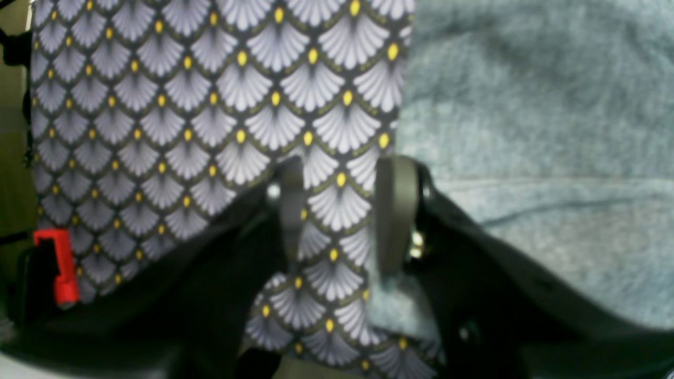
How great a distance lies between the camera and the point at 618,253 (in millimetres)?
104

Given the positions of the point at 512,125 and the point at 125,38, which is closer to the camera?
the point at 512,125

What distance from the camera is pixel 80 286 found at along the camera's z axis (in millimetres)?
211

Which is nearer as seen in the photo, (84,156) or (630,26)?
(630,26)

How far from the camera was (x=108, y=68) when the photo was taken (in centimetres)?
17.6

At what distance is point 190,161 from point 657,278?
0.221 metres

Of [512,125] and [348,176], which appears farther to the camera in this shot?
[348,176]

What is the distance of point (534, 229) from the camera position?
11.1 cm

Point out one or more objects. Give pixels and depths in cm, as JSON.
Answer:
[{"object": "red clip", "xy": [65, 264], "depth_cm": 20.7}, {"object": "T-shirt", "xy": [553, 106], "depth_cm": 10.3}]

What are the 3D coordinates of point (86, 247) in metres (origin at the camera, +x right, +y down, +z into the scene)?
(-0.184, 0.040, 0.203)

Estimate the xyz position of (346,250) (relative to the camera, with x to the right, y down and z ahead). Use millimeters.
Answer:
(2, 30, 149)

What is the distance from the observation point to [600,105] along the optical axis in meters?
0.101

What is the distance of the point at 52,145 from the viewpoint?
19.9cm

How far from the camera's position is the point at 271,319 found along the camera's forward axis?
0.166 meters

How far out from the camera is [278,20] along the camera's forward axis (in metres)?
0.143

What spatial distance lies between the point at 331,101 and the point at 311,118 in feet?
0.044

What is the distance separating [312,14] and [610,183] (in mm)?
145

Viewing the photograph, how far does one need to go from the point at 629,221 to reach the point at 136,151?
0.822 ft
